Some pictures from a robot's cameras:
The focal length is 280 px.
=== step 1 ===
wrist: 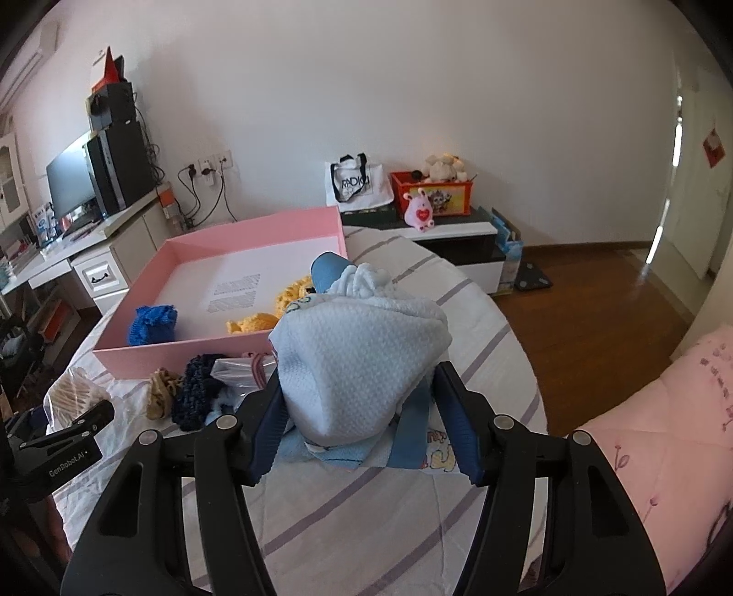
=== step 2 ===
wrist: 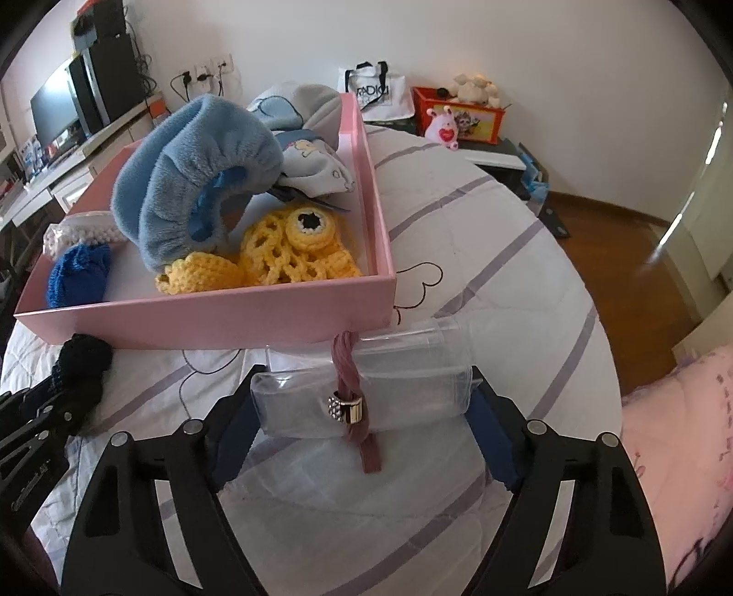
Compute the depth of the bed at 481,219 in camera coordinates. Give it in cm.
17.9 cm

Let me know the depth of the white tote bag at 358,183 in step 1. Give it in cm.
112.6 cm

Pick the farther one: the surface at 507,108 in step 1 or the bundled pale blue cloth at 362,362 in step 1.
The surface at 507,108 in step 1

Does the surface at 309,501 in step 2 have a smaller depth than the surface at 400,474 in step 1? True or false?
True

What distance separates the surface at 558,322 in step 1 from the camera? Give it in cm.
117.2 cm

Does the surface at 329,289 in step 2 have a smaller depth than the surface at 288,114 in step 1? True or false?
True

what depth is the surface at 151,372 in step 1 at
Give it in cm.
21.2 cm

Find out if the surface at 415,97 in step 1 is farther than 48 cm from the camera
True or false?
True

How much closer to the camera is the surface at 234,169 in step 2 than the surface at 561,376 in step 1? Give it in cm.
83.4 cm

